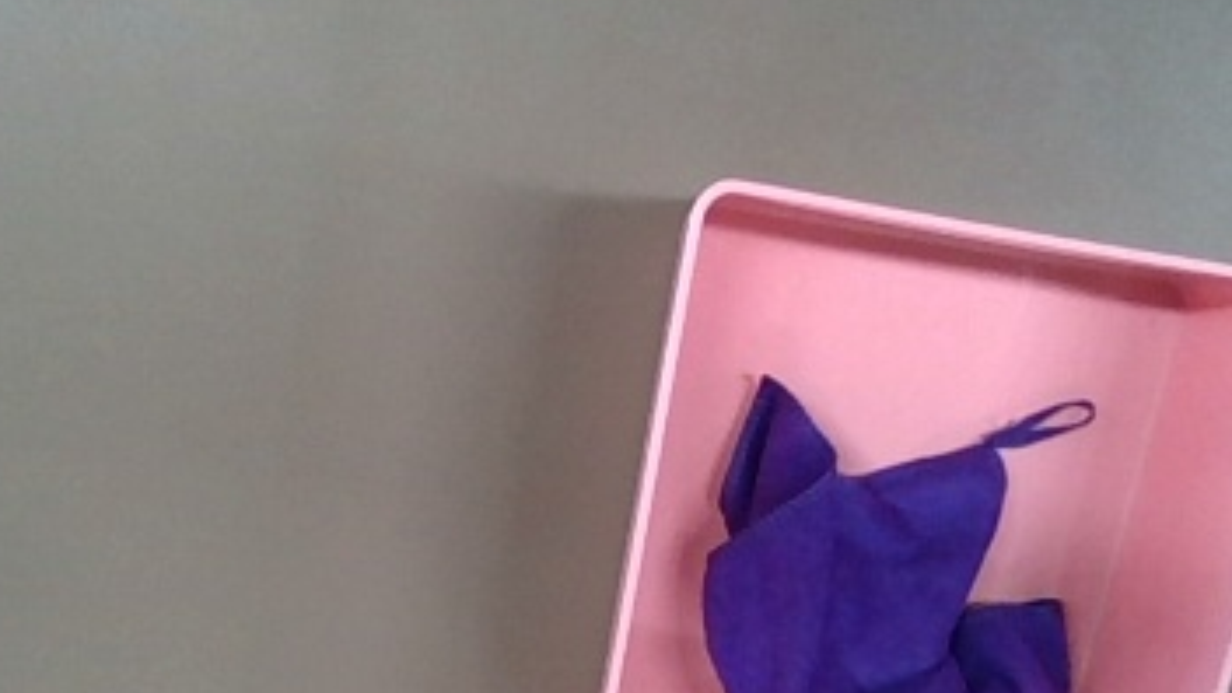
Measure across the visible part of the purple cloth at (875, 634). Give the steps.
Actual size ≈ 16.5 cm
Opposite edges: (705, 621), (1065, 649)
Size in the image = sqrt((1065 - 705)^2 + (649 - 621)^2) = 361 px
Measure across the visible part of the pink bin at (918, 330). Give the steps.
Actual size ≈ 25.1 cm
Opposite edges: (623, 573), (1230, 678)
Size in the image = sqrt((1230 - 623)^2 + (678 - 573)^2) = 616 px
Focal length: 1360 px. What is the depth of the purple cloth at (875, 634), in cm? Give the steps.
Distance from the camera = focal length * actual size / size in the image = 1360 * 16.5 / 361 = 62.2 cm
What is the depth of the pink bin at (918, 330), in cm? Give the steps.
Distance from the camera = focal length * actual size / size in the image = 1360 * 25.1 / 616 = 55.4 cm
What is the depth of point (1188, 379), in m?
0.576
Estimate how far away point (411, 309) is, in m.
0.574
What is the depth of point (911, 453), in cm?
59.7
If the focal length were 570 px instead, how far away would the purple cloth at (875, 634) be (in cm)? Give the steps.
Distance from the camera = focal length * actual size / size in the image = 570 * 16.5 / 361 = 26.1 cm
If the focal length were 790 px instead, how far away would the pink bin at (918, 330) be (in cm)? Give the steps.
Distance from the camera = focal length * actual size / size in the image = 790 * 25.1 / 616 = 32.2 cm
